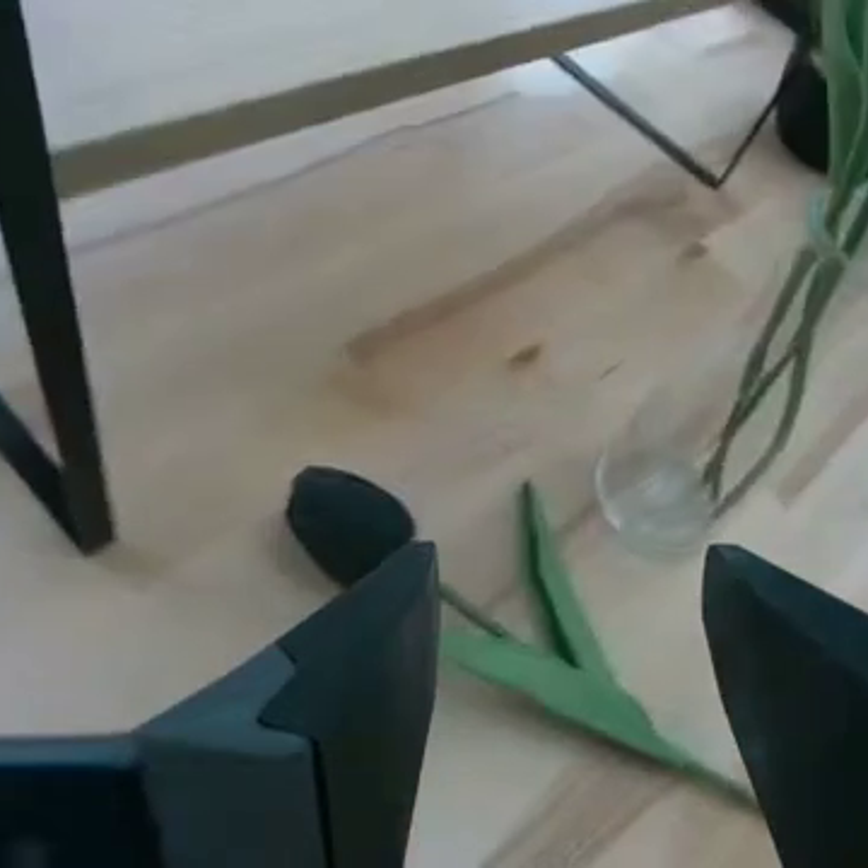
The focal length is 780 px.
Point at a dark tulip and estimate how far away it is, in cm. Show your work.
Position in the image: (348, 519)
Endpoints: (305, 546), (379, 488)
Span in pixels = √((379 - 305)² + (546 - 488)²) = 94 px
Physical span ≈ 3.2 cm
Distance = focal length × physical span / span in pixels = 780 × 3.2 / 94 = 26.6 cm
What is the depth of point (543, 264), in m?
0.407
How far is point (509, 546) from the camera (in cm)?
30.5
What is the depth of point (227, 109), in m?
0.166
